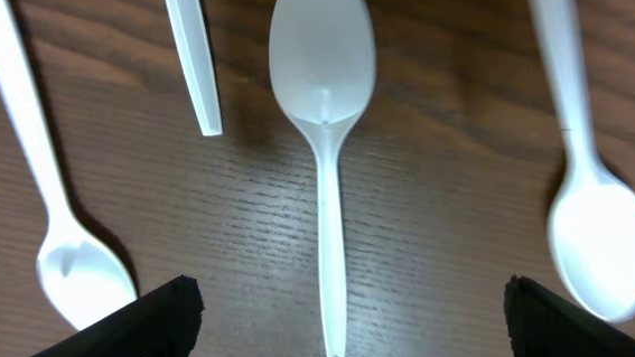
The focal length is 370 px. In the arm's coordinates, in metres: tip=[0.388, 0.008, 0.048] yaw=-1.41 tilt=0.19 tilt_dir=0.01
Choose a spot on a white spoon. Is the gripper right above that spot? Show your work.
White spoon: pixel (85, 281)
Spot straight below the gripper: (342, 214)
Gap right in the picture ≈ -0.111 m
Gap up in the picture ≈ -0.032 m
Picture right, in the arm's axes = (cos(yaw), sin(yaw)) = (cos(-1.41), sin(-1.41)) = (0.160, -0.987)
Picture up, in the arm's axes = (-sin(yaw), cos(yaw)) = (0.987, 0.160)
Move = gap right · picture right + gap up · picture up = -0.111 · (0.160, -0.987) + (-0.032) · (0.987, 0.160) = (-0.049, 0.104) m
New position = tip + move = (0.388, 0.008) + (-0.049, 0.104) = (0.339, 0.112) m
Length of the move = √((-0.049)² + 0.104²) = 0.115 m
Lined up (within 0.02 m)? 0.115 ≥ 0.02, so no
